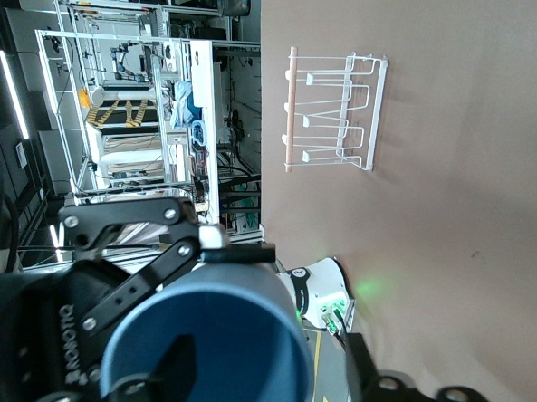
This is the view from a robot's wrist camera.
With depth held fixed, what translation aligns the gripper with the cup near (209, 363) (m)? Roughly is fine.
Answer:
Left by 0.03 m / down by 0.02 m
